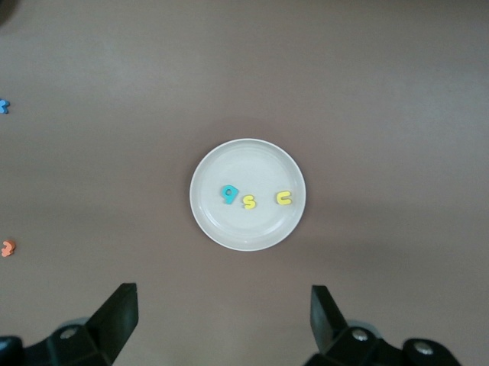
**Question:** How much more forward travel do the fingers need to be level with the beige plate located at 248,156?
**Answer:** Around 359 mm to go.

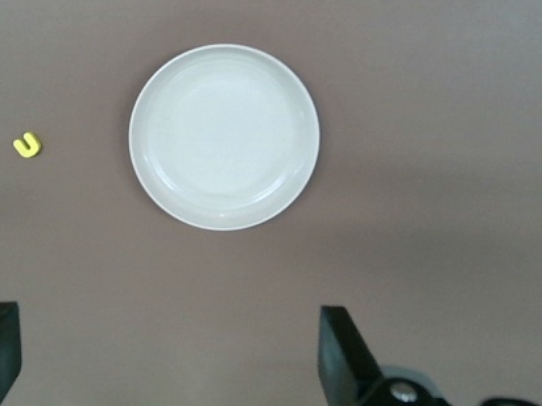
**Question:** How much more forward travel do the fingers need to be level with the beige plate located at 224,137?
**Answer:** Around 392 mm to go.

